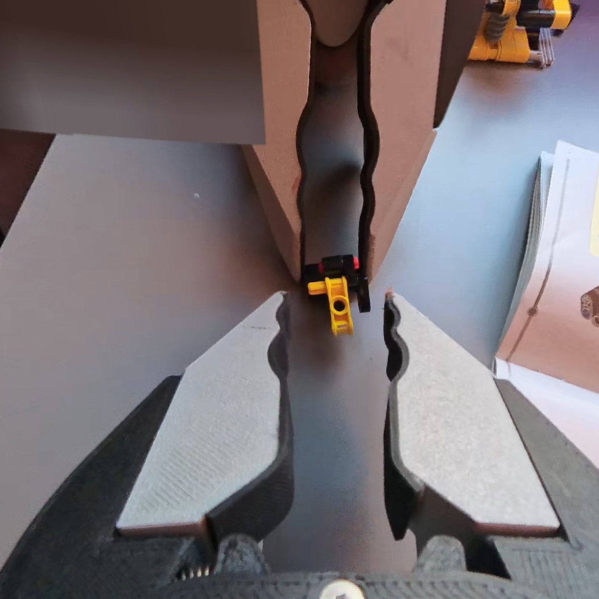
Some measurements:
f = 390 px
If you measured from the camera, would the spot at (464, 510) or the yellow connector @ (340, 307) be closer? The spot at (464, 510) is the nearer one.
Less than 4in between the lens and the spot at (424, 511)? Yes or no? Yes
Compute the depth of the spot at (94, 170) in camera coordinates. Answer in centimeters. Somewhere near 20.9cm.
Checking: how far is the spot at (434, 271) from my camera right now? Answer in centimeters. 17.6cm or so.
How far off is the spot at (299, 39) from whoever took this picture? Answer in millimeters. About 138mm from the camera.
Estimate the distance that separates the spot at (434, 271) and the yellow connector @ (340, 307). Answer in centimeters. About 5.2cm, straight-line.
